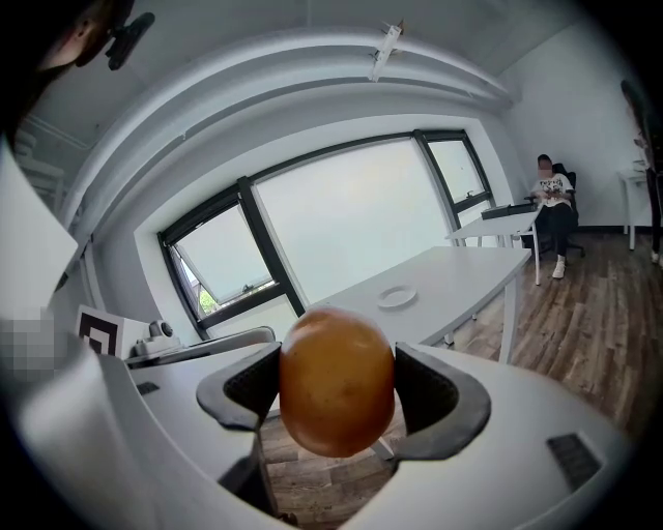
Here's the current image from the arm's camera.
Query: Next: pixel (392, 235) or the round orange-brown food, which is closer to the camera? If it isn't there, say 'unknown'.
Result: the round orange-brown food
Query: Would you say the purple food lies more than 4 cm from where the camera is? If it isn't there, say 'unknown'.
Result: unknown
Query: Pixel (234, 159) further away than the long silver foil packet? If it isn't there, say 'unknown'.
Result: unknown
